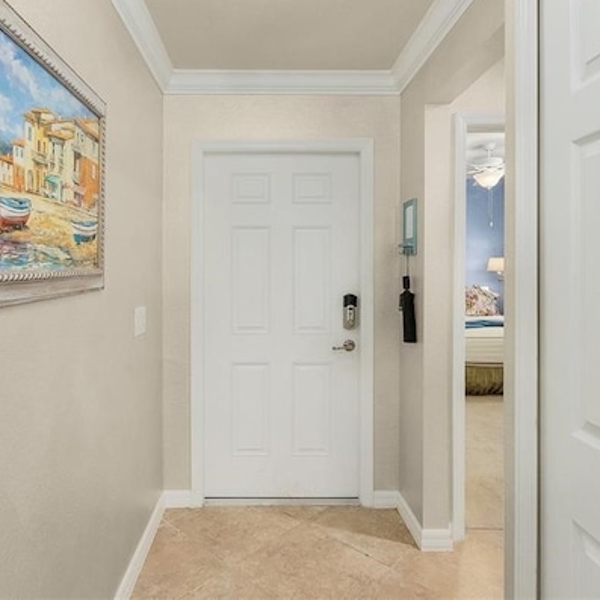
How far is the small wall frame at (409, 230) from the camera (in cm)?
243.0
